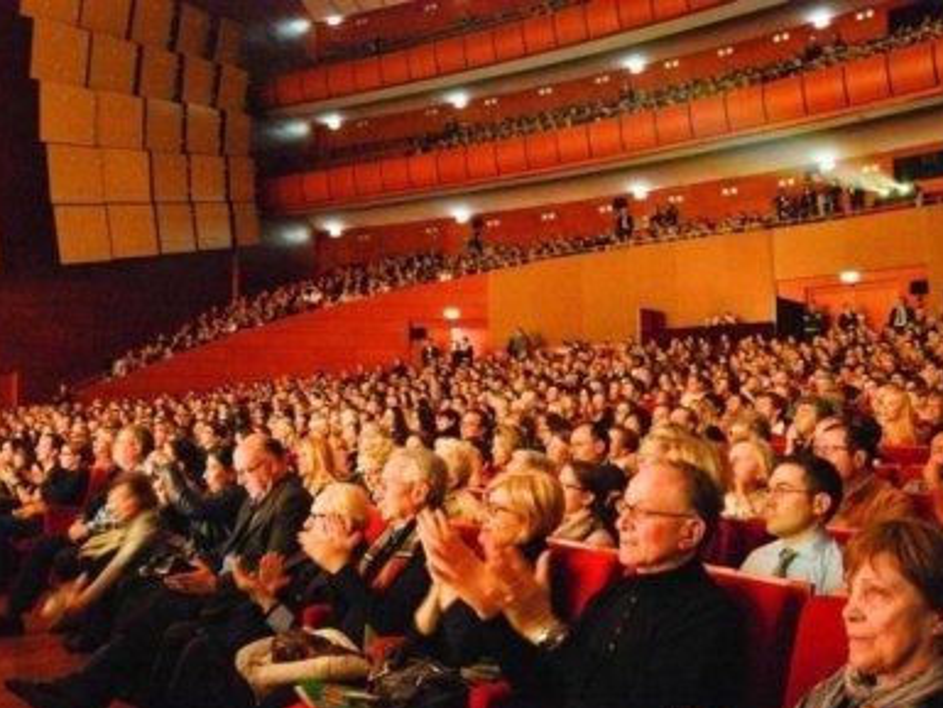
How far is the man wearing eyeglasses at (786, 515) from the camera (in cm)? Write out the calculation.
Opposite edges: (814, 454), (815, 592)
Real size: about 28.7 cm
Size in pixels = sqrt((815 - 814)^2 + (592 - 454)^2) = 138 px
Focal length: about 1070 px
Distance = focal length * real size / size in pixels = 1070 * 28.7 / 138 = 222.5 cm
